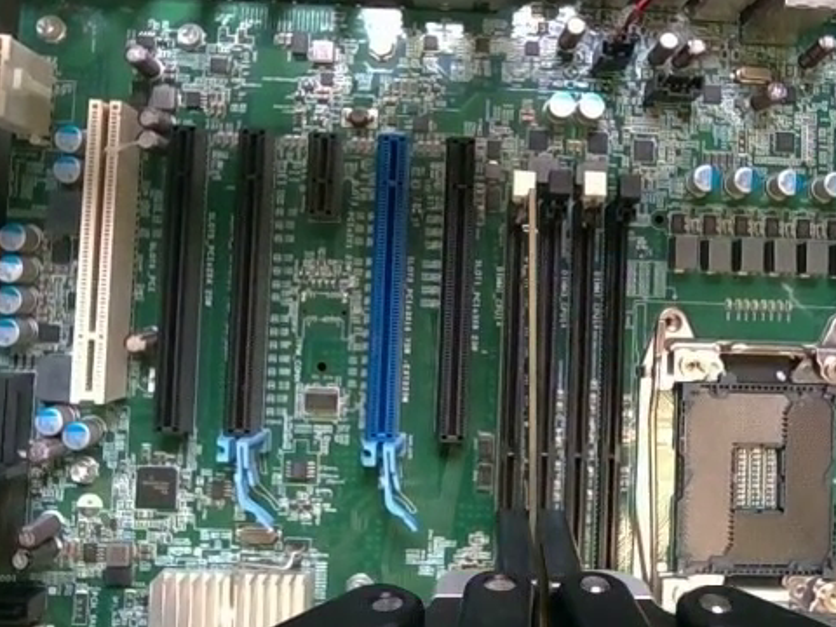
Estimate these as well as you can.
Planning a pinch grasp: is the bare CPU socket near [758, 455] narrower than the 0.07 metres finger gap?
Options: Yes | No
Yes
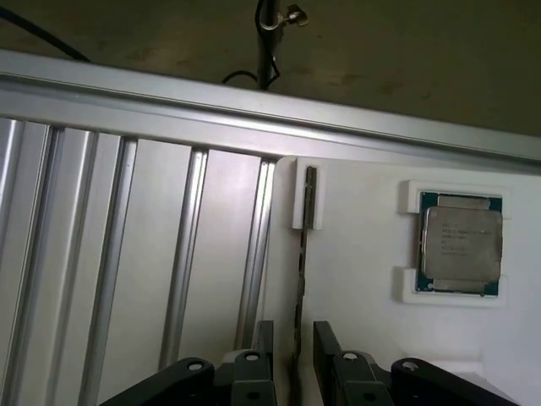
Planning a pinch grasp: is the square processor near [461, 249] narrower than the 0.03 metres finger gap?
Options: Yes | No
No
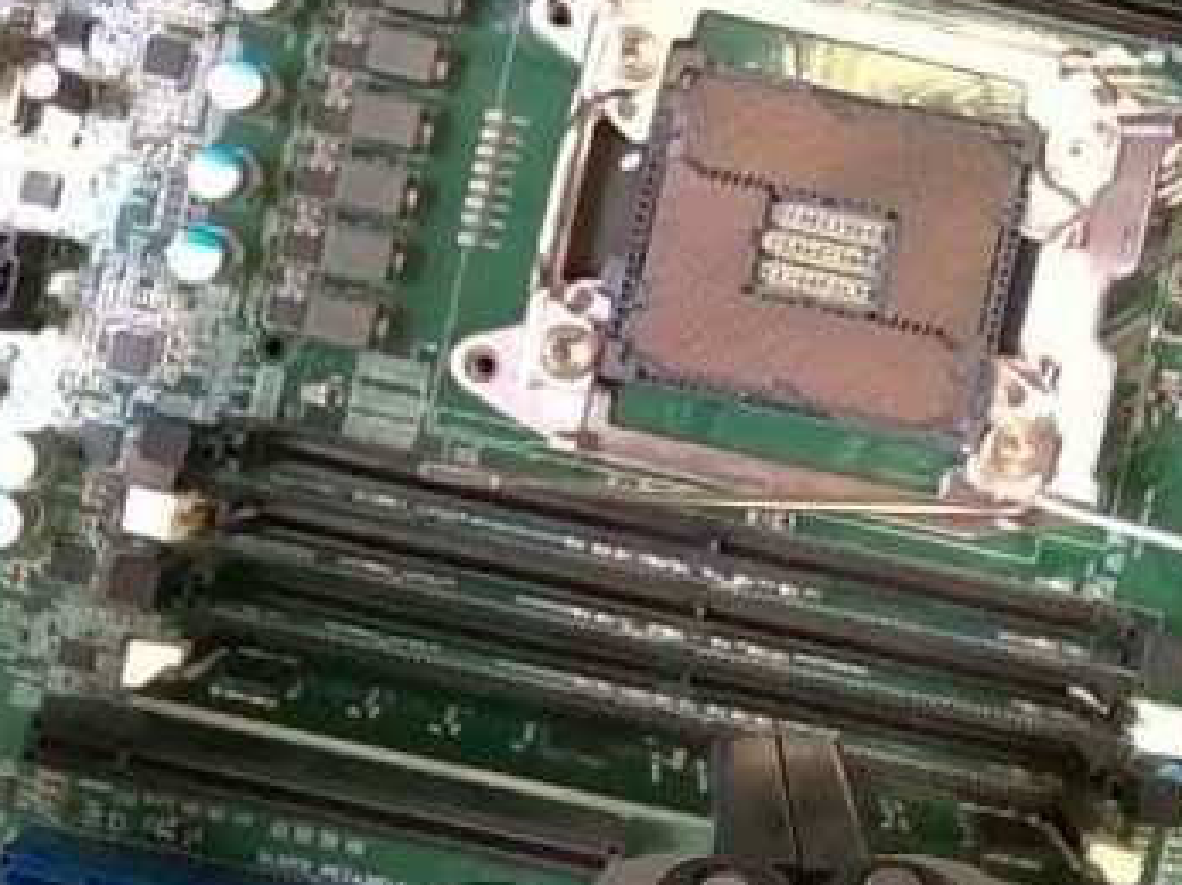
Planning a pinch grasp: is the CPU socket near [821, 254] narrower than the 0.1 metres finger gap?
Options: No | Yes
Yes
